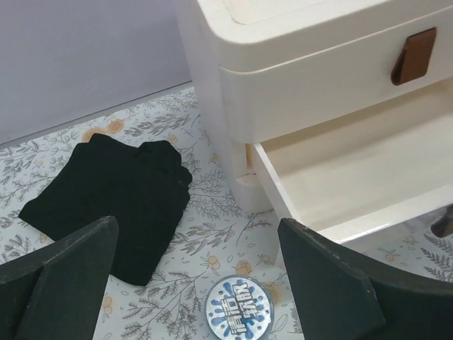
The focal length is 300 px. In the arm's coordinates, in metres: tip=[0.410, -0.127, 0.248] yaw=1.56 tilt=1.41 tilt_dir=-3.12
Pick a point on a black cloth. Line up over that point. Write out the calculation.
Black cloth: pixel (137, 185)
Spot straight below the gripper: (223, 291)
Gap right in the picture ≈ -0.114 m
Gap up in the picture ≈ 0.147 m
Picture right, in the arm's axes = (cos(yaw), sin(yaw)) = (cos(1.56), sin(1.56)) = (0.011, 1.000)
Picture up, in the arm's axes = (-sin(yaw), cos(yaw)) = (-1.000, 0.011)
Move = gap right × picture right + gap up × picture up = -0.114 × (0.011, 1.000) + 0.147 × (-1.000, 0.011) = (-0.148, -0.112) m
Target = tip + move = (0.410, -0.127) + (-0.148, -0.112) = (0.262, -0.239) m
Length of the move = √((-0.148)² + (-0.112)²) = 0.186 m
Already lined up (within 0.02 m)? 0.186 ≥ 0.02, so no
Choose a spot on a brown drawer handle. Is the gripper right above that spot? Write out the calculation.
Brown drawer handle: pixel (412, 63)
Spot straight below the gripper: (223, 291)
Gap right in the picture ≈ 0.149 m
Gap up in the picture ≈ 0.125 m
Picture right, in the arm's axes = (cos(yaw), sin(yaw)) = (cos(1.56), sin(1.56)) = (0.011, 1.000)
Picture up, in the arm's axes = (-sin(yaw), cos(yaw)) = (-1.000, 0.011)
Move = gap right × picture right + gap up × picture up = 0.149 × (0.011, 1.000) + 0.125 × (-1.000, 0.011) = (-0.123, 0.150) m
Target = tip + move = (0.410, -0.127) + (-0.123, 0.150) = (0.287, 0.023) m
Length of the move = √((-0.123)² + 0.150²) = 0.194 m
Lined up (within 0.02 m)? 0.194 ≥ 0.02, so no
